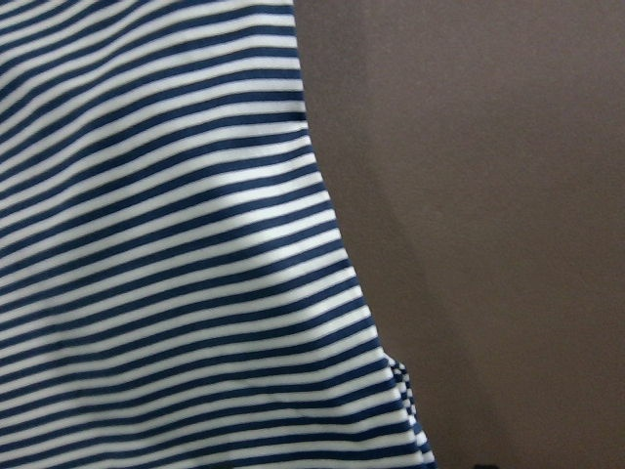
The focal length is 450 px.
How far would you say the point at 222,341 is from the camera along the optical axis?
0.457 feet

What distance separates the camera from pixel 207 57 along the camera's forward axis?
13.7 cm

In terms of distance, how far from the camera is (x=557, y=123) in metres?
0.148

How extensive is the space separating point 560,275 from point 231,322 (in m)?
0.108

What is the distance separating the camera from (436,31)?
0.492 feet

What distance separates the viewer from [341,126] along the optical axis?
15.4cm

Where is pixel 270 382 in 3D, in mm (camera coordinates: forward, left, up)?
(139, 13, -46)

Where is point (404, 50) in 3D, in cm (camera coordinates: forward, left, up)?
(15.1, -3.0, 6.1)

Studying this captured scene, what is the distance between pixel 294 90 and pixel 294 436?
0.108 m

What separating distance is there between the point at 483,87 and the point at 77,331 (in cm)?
15.6

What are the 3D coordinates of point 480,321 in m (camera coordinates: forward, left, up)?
(0.153, -0.057, -0.030)

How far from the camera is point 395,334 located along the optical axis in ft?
0.511

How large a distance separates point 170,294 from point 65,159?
0.055 meters

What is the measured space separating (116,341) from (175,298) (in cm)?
2.5

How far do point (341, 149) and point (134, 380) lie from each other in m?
0.102

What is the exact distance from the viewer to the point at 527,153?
0.149m

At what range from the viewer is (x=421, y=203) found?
153mm

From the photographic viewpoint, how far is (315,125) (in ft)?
0.509
